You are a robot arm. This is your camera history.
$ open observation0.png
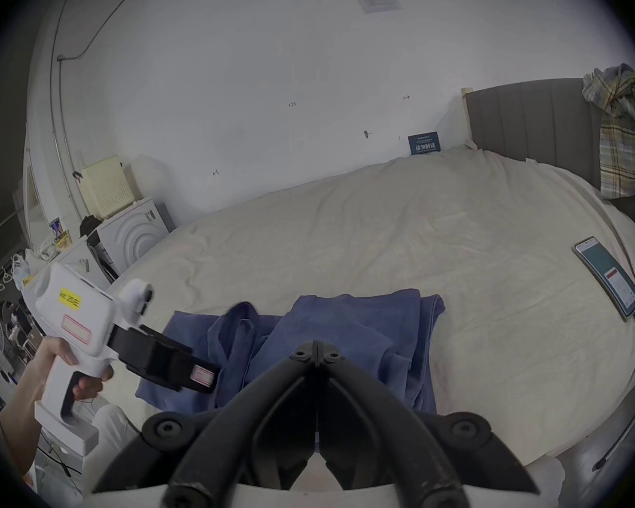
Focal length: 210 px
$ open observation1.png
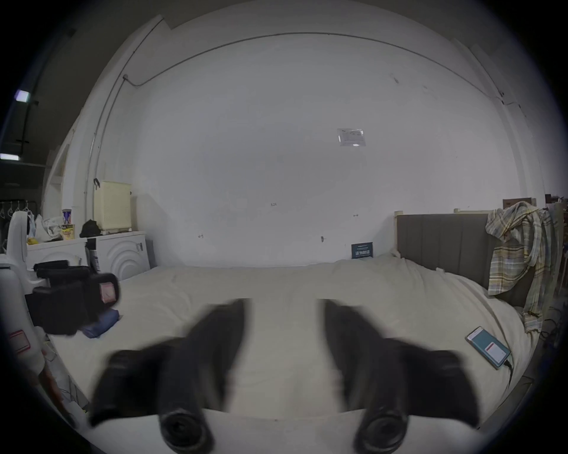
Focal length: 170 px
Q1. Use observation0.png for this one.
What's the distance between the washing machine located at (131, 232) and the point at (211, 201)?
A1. Around 0.630 meters

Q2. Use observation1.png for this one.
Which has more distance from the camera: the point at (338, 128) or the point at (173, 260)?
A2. The point at (173, 260)

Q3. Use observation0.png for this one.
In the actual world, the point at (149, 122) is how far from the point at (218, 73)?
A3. Around 0.716 meters

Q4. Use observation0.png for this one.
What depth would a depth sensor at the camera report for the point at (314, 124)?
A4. Around 1.023 meters

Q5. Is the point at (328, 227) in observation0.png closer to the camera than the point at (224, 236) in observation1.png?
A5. Yep

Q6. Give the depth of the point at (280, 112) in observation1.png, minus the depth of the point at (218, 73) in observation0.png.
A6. 0.299 meters

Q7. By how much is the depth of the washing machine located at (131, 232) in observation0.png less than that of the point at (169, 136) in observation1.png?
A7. 0.210 meters

